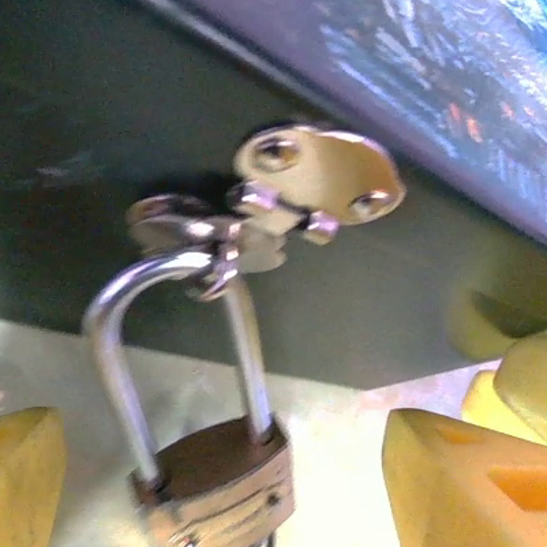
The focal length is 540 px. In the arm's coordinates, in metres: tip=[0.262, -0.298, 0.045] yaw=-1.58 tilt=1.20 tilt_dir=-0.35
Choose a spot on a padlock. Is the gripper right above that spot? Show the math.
Padlock: at (214, 491)
Where the gripper would land: (223, 403)
Offset right in the picture ≈ 0.005 m
Offset up in the picture ≈ -0.014 m
Picture right, in the arm's axes = (cos(yaw), sin(yaw)) = (cos(-1.58), sin(-1.58)) = (-0.009, -1.000)
Picture up, in the arm's axes = (-sin(yaw), cos(yaw)) = (1.000, -0.009)
Move = offset right × picture right + offset up × picture up = 0.005 × (-0.009, -1.000) + (-0.014) × (1.000, -0.009) = (-0.014, -0.005) m
Target = tip + move = (0.262, -0.298) + (-0.014, -0.005) = (0.248, -0.303) m
Distance to move = √((-0.014)² + (-0.005)²) = 0.015 m
Lined up (within 0.02 m)? 0.015 < 0.02, so yes
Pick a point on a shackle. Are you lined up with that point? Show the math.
Shackle: at (184, 263)
Where the gripper would land: (223, 403)
Offset right in the picture ≈ -0.025 m
Offset up in the picture ≈ 0.010 m
Picture right, in the arm's axes = (cos(yaw), sin(yaw)) = (cos(-1.58), sin(-1.58)) = (-0.009, -1.000)
Picture up, in the arm's axes = (-sin(yaw), cos(yaw)) = (1.000, -0.009)
Move = offset right × picture right + offset up × picture up = -0.025 × (-0.009, -1.000) + 0.010 × (1.000, -0.009) = (0.010, 0.025) m
Target = tip + move = (0.262, -0.298) + (0.010, 0.025) = (0.272, -0.273) m
Distance to move = √(0.010² + 0.025²) = 0.027 m
Lined up (within 0.02 m)? 0.027 ≥ 0.02, so no
